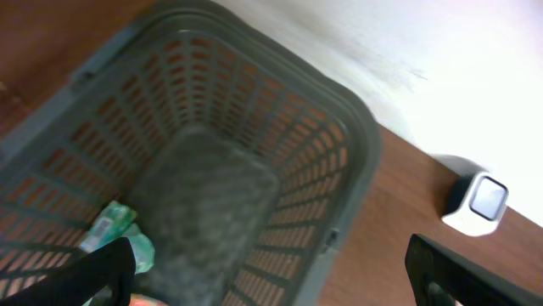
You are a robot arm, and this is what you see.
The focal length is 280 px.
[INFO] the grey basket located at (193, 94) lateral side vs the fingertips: left
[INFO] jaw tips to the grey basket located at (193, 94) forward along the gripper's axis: 36.7 cm
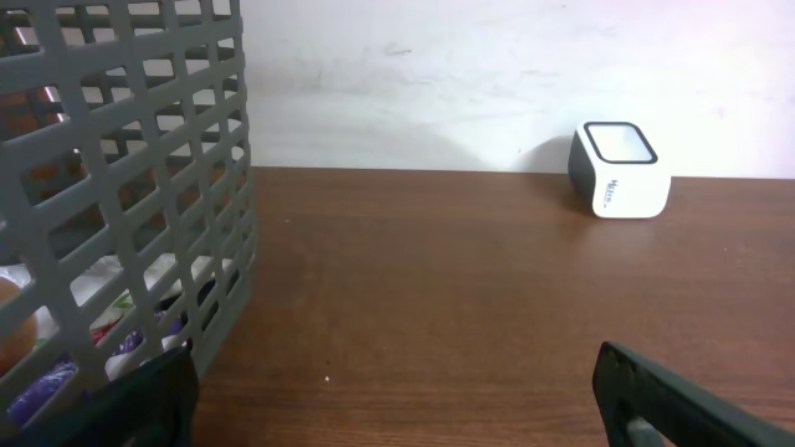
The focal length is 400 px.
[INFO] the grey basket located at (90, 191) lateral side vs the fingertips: left
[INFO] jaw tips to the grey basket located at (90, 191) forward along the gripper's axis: 7.3 cm
